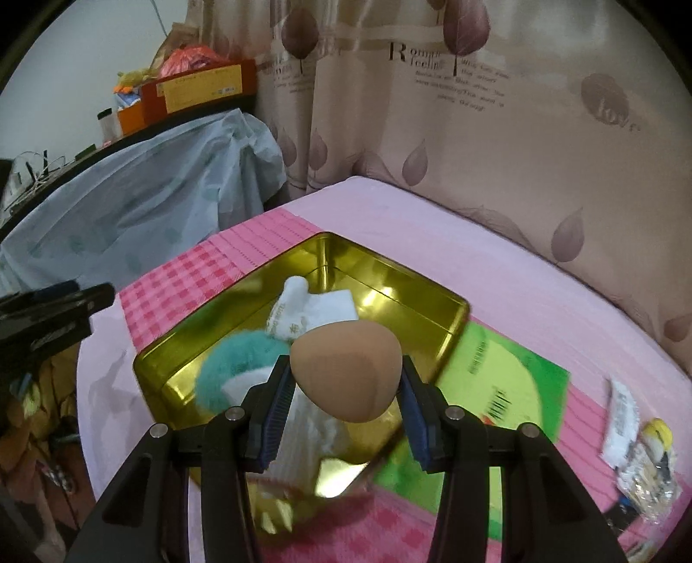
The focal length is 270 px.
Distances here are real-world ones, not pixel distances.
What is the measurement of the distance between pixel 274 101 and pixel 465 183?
0.61m

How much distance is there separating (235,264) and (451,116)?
1.407 feet

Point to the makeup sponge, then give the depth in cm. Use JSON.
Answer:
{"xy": [346, 368], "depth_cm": 9.8}

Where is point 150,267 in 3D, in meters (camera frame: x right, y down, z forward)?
(-0.630, -0.091, 0.701)

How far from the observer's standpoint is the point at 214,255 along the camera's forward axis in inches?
14.63

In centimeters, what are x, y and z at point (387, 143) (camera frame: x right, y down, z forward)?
(8.9, -31.8, 48.8)

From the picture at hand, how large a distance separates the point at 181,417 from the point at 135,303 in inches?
7.83

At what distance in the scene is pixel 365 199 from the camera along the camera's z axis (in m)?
0.49

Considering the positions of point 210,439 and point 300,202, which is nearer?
point 210,439

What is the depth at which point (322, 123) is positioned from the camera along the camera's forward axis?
19.90 inches

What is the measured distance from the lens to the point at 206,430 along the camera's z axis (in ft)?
0.22

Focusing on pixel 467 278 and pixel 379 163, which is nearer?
pixel 467 278

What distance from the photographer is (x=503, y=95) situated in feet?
0.88

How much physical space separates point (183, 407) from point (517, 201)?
0.55m

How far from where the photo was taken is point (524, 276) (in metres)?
0.35

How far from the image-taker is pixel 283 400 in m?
0.09

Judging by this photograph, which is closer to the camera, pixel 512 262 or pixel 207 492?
pixel 207 492

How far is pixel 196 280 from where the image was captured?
1.095 feet
